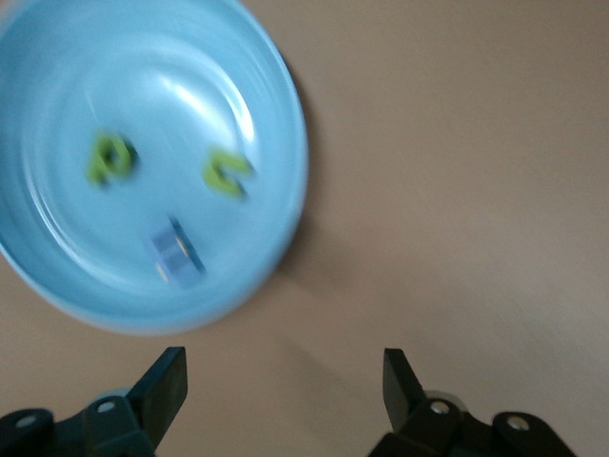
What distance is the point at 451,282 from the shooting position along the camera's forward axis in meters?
0.214

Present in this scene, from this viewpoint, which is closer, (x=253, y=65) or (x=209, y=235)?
(x=253, y=65)

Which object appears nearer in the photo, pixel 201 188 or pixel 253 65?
pixel 253 65

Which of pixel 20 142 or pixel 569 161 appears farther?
pixel 20 142

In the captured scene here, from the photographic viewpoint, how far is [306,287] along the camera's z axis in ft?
0.734

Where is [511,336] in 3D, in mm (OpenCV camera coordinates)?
(120, 61, 215)

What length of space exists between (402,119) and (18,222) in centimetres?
23.7

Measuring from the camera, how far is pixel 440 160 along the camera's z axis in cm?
20.6

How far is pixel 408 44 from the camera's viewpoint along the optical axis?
0.201 meters

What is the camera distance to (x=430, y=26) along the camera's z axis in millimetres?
198

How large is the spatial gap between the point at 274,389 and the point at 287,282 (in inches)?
2.82

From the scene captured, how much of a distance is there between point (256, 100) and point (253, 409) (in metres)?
0.191

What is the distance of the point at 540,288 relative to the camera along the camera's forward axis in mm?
209

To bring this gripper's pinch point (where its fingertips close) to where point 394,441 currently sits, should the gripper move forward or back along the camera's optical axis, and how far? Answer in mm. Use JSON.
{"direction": "back", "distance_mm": 79}

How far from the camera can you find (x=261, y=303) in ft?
0.749

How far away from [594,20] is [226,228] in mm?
225

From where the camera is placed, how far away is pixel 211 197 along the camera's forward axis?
21.8cm

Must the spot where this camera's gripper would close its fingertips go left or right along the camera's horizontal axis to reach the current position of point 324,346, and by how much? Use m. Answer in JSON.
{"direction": "right", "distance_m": 0.021}

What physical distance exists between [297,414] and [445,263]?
133 mm

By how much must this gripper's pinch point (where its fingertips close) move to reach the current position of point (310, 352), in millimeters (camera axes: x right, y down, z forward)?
(12, 12, 65)

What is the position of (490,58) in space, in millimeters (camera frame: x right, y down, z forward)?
(99, -94, 197)

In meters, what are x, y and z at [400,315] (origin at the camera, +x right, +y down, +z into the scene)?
(0.055, 0.050, 0.220)

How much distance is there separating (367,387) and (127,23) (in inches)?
10.12

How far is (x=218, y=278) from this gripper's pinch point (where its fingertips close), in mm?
75

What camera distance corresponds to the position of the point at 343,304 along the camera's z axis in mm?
223
